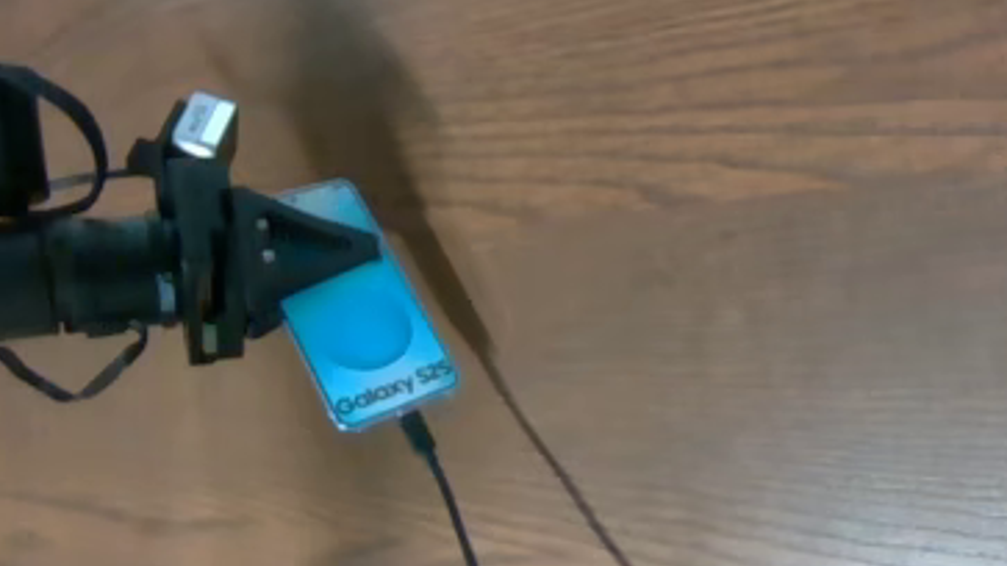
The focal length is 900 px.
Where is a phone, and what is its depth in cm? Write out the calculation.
Pixel: (375, 353)
Endpoints: (289, 330), (407, 275)
Size in the image = √((407 − 289)² + (330 − 275)²) = 130 px
Actual size ≈ 6.9 cm
Depth = focal length × actual size / size in the image = 900 × 6.9 / 130 = 47.8 cm
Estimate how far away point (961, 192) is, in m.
0.37
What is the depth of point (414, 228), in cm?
54.2
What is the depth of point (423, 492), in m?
0.54
